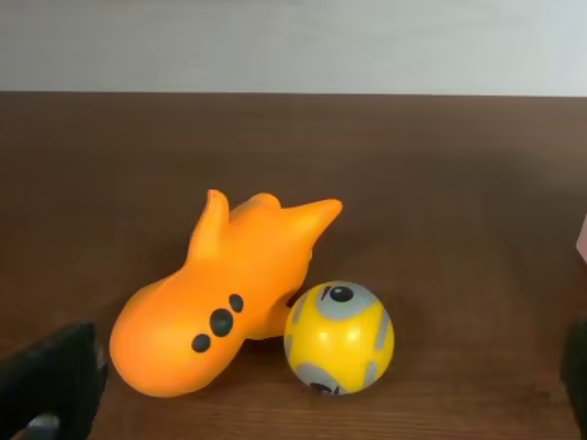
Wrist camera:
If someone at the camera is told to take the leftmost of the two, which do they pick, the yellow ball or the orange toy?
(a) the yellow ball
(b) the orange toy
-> (b)
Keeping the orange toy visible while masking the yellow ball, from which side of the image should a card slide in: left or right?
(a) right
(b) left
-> (a)
